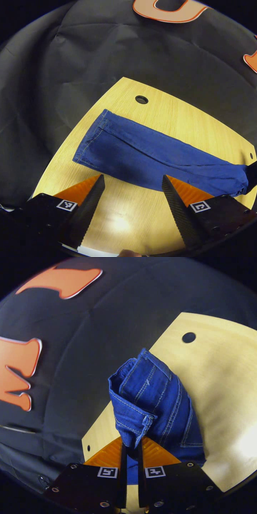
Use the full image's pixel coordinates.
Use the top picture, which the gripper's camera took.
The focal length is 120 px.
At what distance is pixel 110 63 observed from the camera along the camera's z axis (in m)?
0.367

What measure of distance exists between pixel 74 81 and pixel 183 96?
46.0cm

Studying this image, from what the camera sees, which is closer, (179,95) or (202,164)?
(202,164)

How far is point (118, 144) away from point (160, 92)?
33.4cm

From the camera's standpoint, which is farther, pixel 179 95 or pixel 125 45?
pixel 179 95

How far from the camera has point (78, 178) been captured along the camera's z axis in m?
0.204

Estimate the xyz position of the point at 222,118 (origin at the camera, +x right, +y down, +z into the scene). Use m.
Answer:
(0.470, -0.060, 0.432)

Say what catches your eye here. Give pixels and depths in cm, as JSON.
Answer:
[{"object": "wooden table", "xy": [184, 117], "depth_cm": 40.5}]

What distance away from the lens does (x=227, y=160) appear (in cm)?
32.0

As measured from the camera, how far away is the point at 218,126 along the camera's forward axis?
0.449 meters

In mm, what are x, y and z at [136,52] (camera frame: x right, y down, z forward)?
(23, -297, 309)

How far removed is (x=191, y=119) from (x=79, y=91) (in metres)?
0.490

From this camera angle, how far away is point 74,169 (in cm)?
21.4

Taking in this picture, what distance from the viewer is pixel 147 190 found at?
8.78 inches

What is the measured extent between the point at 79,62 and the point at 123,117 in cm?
31.1

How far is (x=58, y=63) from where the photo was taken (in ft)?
1.014

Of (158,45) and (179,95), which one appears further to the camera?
(179,95)

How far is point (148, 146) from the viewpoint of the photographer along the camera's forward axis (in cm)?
28.9
